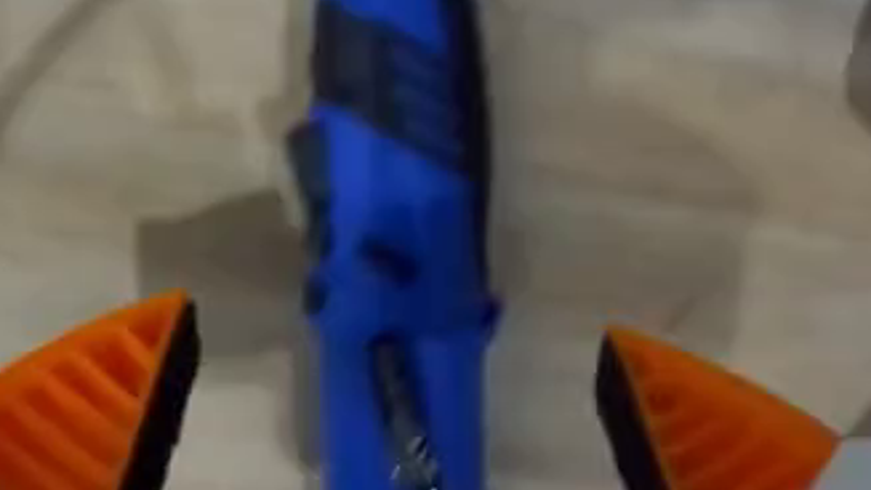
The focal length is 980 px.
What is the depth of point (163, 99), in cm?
27.2
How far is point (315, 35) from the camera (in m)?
0.251
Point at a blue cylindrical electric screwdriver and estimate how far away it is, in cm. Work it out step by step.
Position in the image: (390, 241)
Edges: (306, 276), (484, 265)
Size in the image = √((484 − 306)² + (276 − 265)²) = 178 px
Physical size ≈ 4.8 cm
Distance = focal length × physical size ÷ size in the image = 980 × 4.8 ÷ 178 = 26.4 cm
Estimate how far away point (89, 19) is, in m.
0.265
